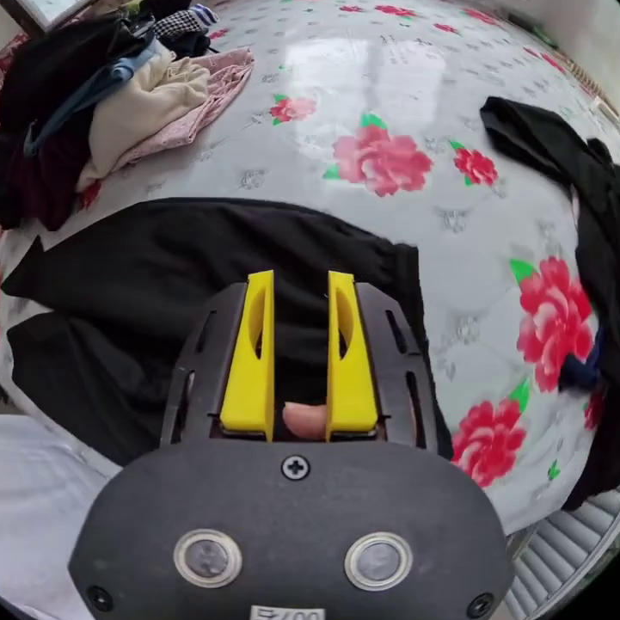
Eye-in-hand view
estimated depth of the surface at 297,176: 35.0 cm.
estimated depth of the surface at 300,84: 38.1 cm.
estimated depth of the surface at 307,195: 34.4 cm.
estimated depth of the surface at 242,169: 36.1 cm.
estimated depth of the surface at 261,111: 37.8 cm.
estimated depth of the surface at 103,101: 23.0 cm.
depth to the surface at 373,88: 36.7 cm.
